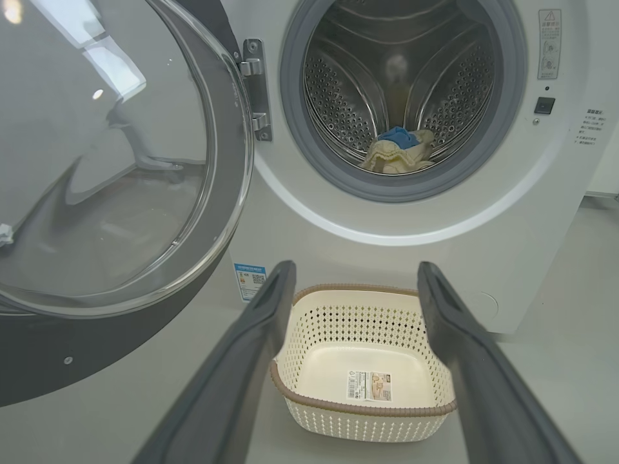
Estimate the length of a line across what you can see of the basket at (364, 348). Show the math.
True size ≈ 23.6 cm
Opposite edges: (361, 440), (367, 285)
Size in pixels = √((367 − 361)² + (440 − 285)²) = 155 px
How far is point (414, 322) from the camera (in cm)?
58.9
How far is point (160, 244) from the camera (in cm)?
33.1
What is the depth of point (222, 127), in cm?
35.3
